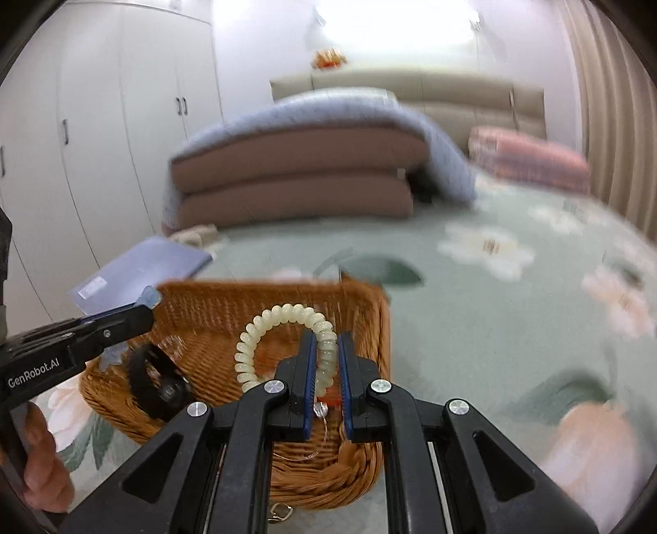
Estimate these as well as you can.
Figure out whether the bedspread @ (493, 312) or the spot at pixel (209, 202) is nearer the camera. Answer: bedspread @ (493, 312)
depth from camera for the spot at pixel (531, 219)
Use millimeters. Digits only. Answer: 486
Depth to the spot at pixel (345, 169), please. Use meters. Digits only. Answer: 0.51
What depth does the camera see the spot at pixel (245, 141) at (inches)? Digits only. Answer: 19
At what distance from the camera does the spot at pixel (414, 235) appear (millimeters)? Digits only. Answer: 458
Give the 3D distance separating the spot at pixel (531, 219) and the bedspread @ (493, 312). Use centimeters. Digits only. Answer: 44
